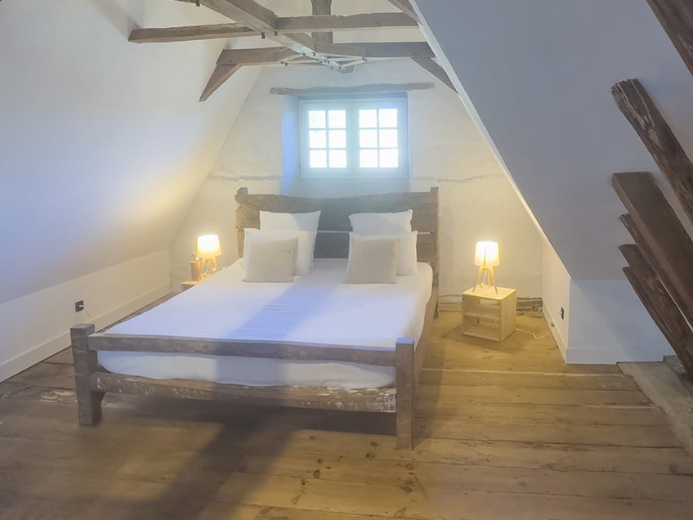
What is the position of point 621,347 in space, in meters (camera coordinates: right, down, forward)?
(1.90, 0.59, 3.33)

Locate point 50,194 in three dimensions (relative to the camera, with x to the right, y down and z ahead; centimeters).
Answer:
(-178, -44, 336)

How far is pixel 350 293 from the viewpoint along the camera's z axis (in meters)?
3.65

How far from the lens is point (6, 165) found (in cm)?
291

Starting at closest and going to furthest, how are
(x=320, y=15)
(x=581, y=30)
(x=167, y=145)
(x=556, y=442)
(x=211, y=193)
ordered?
(x=581, y=30) < (x=556, y=442) < (x=320, y=15) < (x=167, y=145) < (x=211, y=193)

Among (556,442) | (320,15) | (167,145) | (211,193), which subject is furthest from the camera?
(211,193)

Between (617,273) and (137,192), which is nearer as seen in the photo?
(617,273)

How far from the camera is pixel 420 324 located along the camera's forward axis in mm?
3249

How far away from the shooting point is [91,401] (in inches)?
123

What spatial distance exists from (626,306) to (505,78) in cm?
231

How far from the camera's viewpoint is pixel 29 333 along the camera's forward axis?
13.3 ft

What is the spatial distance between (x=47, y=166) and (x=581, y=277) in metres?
3.38

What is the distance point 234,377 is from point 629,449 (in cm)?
204

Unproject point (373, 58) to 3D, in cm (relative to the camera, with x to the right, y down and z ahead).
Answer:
(23, -161, 384)

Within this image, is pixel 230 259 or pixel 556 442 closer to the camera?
pixel 556 442

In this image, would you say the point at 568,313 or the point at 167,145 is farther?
the point at 167,145

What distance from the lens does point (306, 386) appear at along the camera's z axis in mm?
2725

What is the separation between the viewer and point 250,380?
9.24ft

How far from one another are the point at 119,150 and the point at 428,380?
2590 millimetres

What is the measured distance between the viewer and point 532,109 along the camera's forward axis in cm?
177

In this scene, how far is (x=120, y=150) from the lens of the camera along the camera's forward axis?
3632mm

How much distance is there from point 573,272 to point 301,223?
2346mm

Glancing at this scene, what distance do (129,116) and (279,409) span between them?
2116mm
